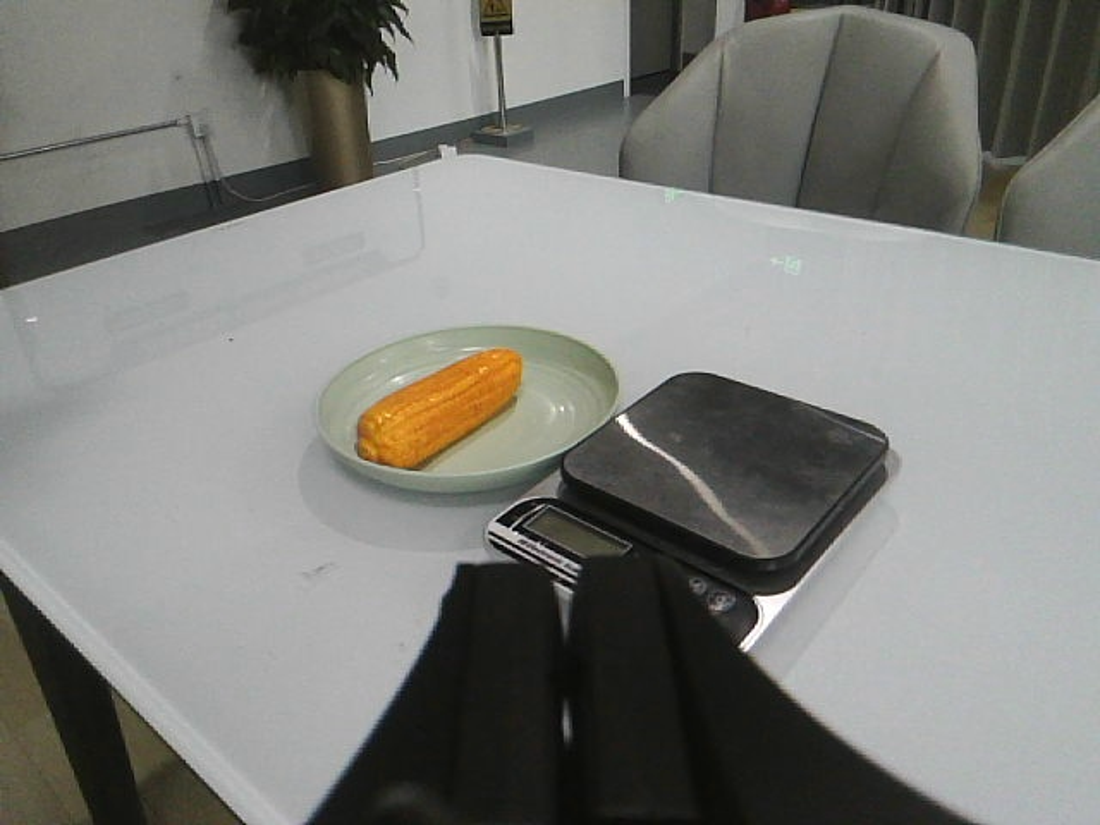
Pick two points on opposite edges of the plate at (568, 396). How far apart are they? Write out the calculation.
Physical size: about 19.1 cm
Opposite edges: (317, 409), (614, 409)
Size in the image = 614 - 317 = 297 px
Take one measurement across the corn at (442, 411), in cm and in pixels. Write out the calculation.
Physical size: about 4.4 cm
Opposite edges: (423, 378), (459, 439)
Size in the image = sqrt((459 - 423)^2 + (439 - 378)^2) = 71 px
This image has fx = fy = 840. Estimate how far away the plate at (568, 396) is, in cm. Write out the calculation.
Distance from the camera = focal length * physical size / size in the image = 840 * 19.1 / 297 = 54.0 cm
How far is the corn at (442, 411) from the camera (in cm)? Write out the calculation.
Distance from the camera = focal length * physical size / size in the image = 840 * 4.4 / 71 = 52.1 cm
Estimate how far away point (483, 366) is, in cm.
54.6
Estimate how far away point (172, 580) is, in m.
0.45
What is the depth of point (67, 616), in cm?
43.1
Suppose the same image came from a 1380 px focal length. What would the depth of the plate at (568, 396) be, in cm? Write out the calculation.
Distance from the camera = focal length * physical size / size in the image = 1380 * 19.1 / 297 = 88.7 cm
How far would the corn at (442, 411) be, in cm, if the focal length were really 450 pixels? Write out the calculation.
Distance from the camera = focal length * physical size / size in the image = 450 * 4.4 / 71 = 27.9 cm
